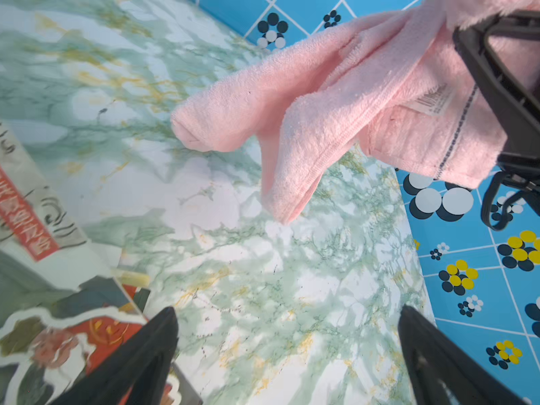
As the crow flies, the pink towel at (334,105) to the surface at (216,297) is 0.239 meters.
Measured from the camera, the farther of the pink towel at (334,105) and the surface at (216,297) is the surface at (216,297).
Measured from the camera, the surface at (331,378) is 0.353 meters away.
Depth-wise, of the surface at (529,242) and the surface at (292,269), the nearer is the surface at (292,269).
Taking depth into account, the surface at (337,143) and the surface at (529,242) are 0.724 meters apart.
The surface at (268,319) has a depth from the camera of 0.314 meters.
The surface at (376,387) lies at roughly 0.411 meters from the camera.
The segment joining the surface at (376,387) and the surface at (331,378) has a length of 0.129 meters.
